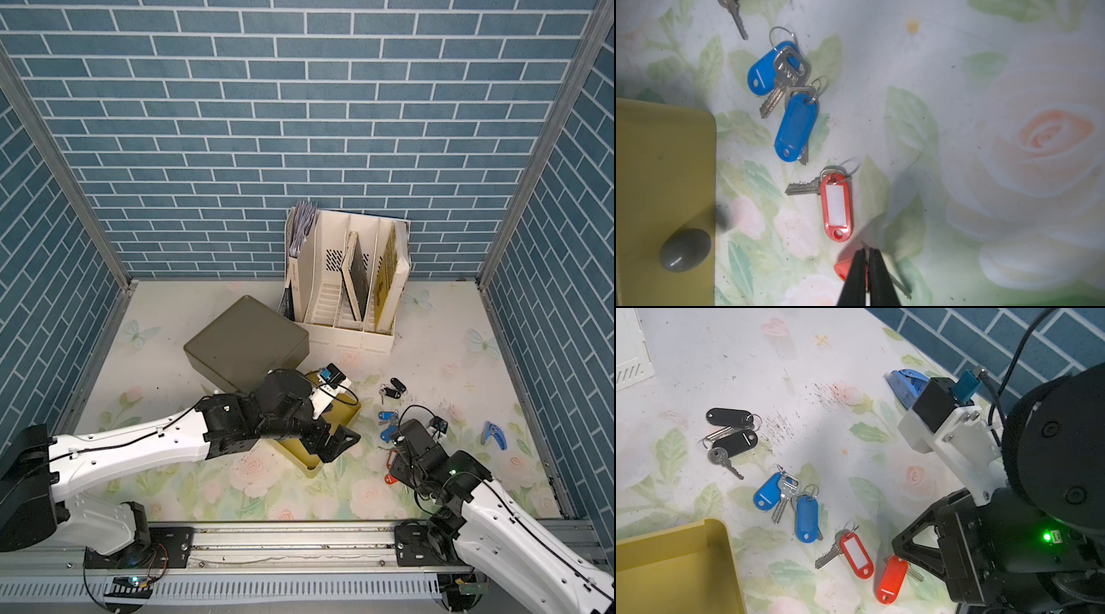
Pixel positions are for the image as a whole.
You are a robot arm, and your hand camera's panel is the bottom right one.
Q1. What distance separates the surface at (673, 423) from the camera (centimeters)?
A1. 30.2

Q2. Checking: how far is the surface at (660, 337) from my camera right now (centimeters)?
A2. 34.8

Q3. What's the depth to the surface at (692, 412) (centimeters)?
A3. 31.6

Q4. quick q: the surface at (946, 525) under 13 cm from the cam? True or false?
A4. false

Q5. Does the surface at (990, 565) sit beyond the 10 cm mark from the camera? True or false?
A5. true

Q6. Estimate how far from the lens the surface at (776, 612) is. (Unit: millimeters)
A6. 249

